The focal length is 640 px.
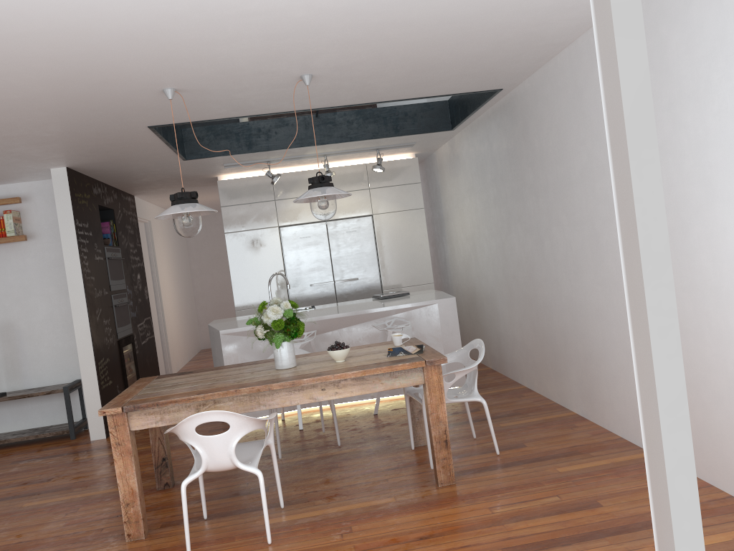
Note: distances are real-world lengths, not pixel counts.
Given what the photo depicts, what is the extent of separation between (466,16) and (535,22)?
0.49 metres

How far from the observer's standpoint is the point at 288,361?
387cm

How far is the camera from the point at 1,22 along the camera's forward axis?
262 cm

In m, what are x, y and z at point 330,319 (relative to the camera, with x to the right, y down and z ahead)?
(-0.32, 0.39, 5.67)

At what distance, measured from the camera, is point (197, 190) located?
850cm

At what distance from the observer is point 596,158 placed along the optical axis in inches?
153

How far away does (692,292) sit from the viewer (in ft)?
10.2

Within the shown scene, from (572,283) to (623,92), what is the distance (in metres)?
2.90

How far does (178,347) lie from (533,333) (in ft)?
20.5

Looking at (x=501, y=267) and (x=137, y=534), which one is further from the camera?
(x=501, y=267)

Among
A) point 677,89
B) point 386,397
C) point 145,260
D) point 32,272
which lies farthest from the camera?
point 145,260

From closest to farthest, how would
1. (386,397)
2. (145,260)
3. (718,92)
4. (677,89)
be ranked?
(718,92) < (677,89) < (386,397) < (145,260)

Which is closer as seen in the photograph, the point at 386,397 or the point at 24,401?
the point at 386,397

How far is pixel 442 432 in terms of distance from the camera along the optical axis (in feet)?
11.8

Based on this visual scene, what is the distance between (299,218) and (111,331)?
2.43 meters

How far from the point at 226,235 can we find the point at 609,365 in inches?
187

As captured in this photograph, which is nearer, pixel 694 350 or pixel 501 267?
pixel 694 350

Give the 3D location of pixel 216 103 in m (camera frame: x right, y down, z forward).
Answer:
(-1.02, -1.16, 4.30)

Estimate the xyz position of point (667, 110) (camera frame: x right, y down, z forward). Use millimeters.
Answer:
(1473, -806, 3113)

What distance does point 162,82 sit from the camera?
3682 millimetres

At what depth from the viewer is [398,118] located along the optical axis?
6.40 meters

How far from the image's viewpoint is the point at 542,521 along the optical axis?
302 centimetres

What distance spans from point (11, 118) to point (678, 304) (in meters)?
4.08
